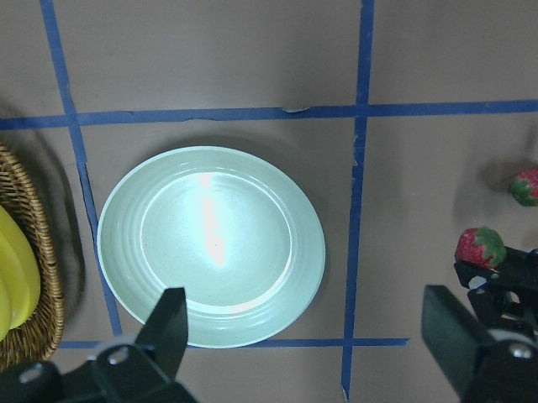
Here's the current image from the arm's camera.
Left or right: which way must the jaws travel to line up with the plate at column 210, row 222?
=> Left
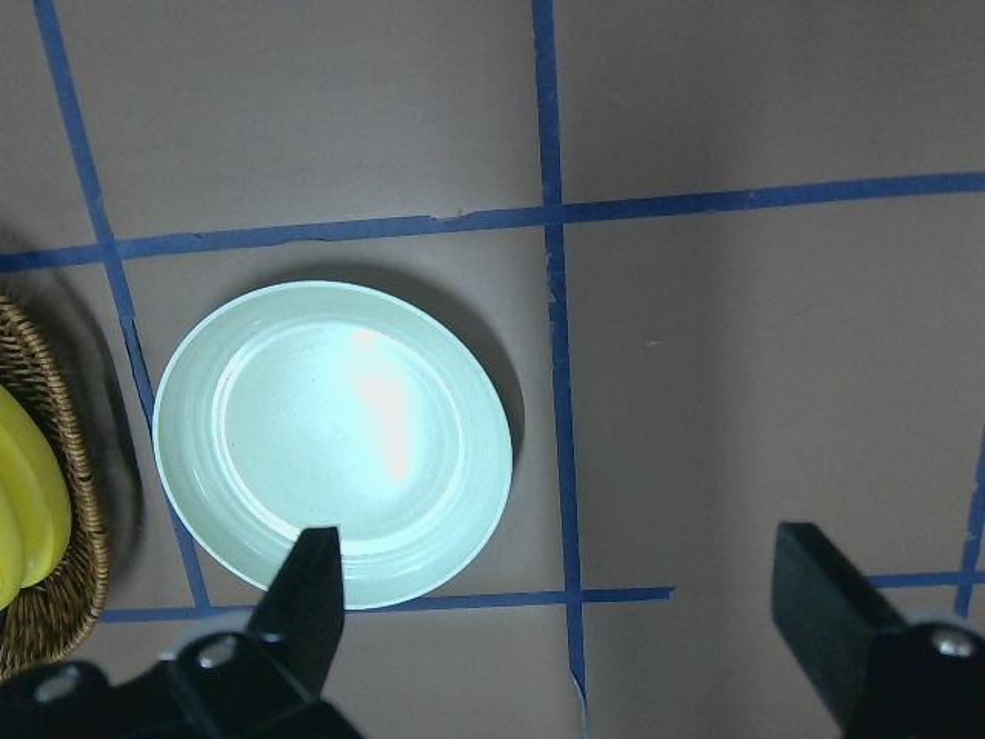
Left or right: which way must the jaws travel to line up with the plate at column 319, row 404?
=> Left
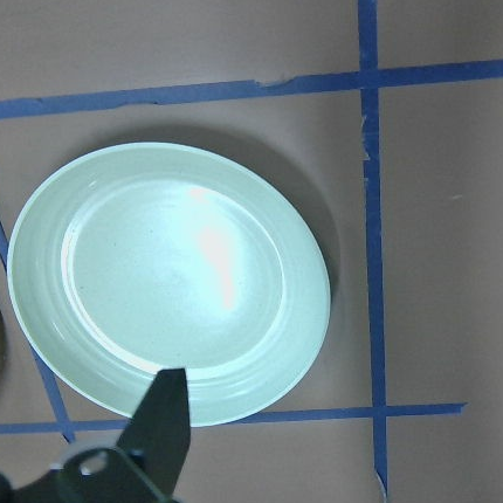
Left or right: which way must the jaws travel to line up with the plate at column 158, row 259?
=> Left
